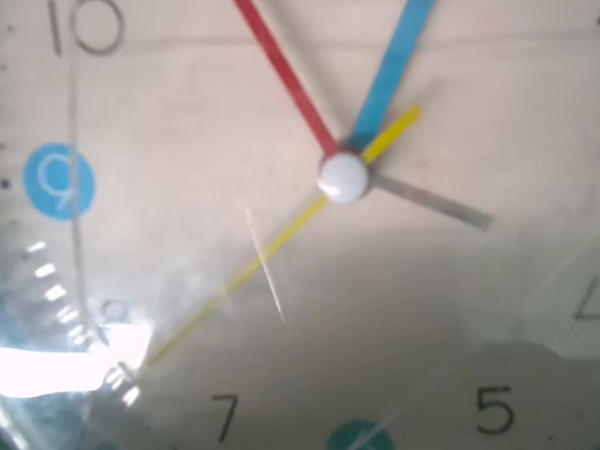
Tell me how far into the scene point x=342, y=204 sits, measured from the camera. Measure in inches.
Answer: Roughly 2.5in.
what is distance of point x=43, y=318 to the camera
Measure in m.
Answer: 0.072m from the camera.
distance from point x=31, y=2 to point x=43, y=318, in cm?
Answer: Roughly 4.0cm in a straight line.
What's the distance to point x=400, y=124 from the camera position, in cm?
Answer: About 6.1cm.
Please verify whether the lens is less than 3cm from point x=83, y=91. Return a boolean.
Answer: False
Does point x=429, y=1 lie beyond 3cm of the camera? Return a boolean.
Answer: True
